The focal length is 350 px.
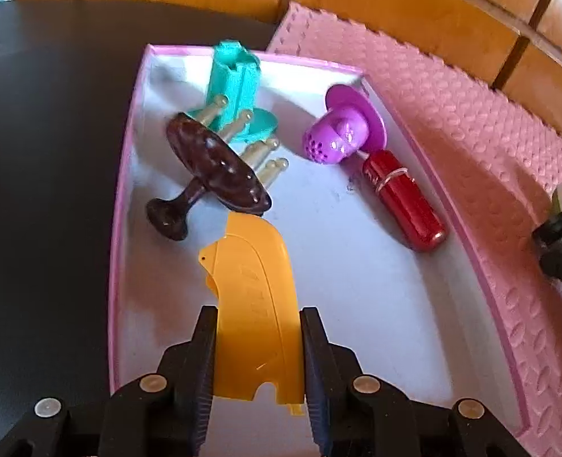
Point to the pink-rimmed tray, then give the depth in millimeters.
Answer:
(465, 249), 189 millimeters

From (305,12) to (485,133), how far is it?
296 millimetres

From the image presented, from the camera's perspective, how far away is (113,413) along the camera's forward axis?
60 mm

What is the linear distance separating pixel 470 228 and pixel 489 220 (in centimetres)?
3.5

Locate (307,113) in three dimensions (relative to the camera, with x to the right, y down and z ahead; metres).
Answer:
(0.022, -0.090, 0.266)

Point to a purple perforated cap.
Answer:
(343, 130)

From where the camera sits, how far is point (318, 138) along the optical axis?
21.4 cm

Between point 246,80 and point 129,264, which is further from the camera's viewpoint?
point 246,80

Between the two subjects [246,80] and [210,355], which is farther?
[246,80]

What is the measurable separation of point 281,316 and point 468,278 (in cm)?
13.6

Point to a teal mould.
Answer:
(235, 83)

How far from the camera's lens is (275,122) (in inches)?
9.38

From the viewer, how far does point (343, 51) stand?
1.229 ft

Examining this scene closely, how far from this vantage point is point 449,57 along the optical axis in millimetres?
471

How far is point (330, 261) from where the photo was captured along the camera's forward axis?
0.622 feet

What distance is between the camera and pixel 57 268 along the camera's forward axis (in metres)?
0.175

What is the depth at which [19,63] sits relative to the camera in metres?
0.296

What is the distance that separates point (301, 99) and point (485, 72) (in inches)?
16.20

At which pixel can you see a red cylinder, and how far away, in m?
[403, 205], 0.207 m

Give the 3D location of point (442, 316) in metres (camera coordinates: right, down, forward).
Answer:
(0.096, 0.052, 0.188)

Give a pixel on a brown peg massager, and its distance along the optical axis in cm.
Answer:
(212, 174), 14.4 cm

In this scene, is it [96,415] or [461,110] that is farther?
[461,110]
